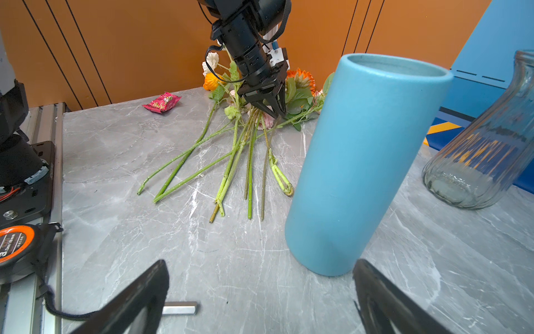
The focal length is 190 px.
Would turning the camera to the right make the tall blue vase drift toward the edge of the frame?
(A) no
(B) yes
A

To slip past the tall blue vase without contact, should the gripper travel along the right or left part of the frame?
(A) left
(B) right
A

